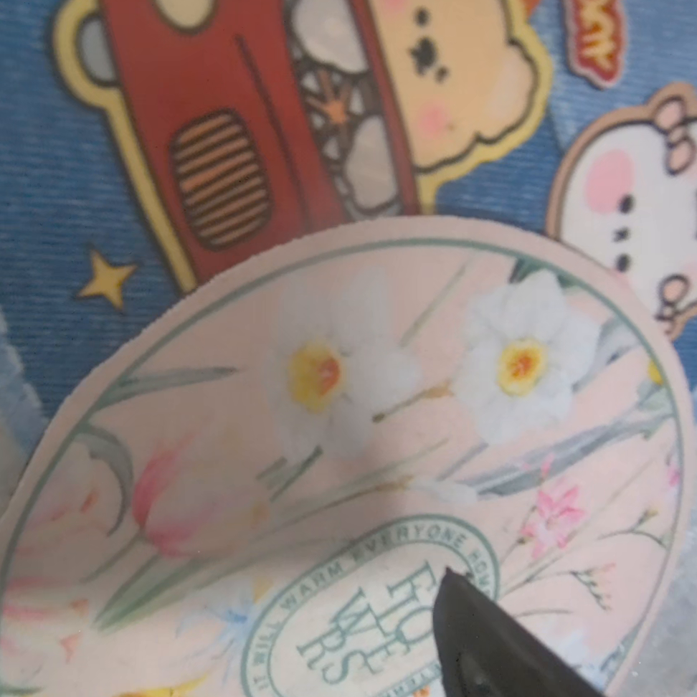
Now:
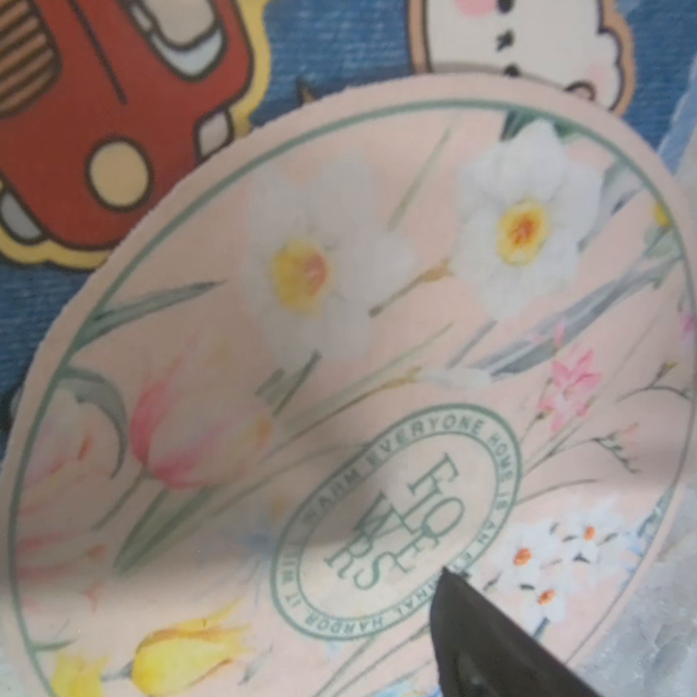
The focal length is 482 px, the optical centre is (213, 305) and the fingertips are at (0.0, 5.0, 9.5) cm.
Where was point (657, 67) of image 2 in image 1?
out of view
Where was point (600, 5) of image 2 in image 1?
out of view
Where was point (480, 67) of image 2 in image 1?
[595, 251]
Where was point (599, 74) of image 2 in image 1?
[694, 271]
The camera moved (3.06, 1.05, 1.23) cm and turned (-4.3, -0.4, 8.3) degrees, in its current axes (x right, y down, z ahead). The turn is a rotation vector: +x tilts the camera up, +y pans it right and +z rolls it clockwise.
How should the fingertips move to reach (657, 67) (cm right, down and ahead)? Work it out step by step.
Match in image 1: out of view, so can't triangulate
Depth by eye ≈ 9.3 cm
Right of the camera ≈ 8.7 cm
Down from the camera ≈ -4.4 cm
From the fingertips = (right, down, depth) - fingertips = (8.7, -4.4, 9.3) - (0.0, 5.0, 9.5) = (8.7, -9.4, -0.2) cm
Between the fingers? no
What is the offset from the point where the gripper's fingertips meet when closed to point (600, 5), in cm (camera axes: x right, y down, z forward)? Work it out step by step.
Match in image 1: out of view, so can't triangulate
Depth by eye ≈ 8.8 cm
Right of the camera ≈ 7.1 cm
Down from the camera ≈ -5.1 cm
From the fingertips = (right, down, depth) - fingertips = (7.1, -5.1, 8.8) - (0.0, 5.0, 9.5) = (7.1, -10.1, -0.7) cm
Between the fingers? no
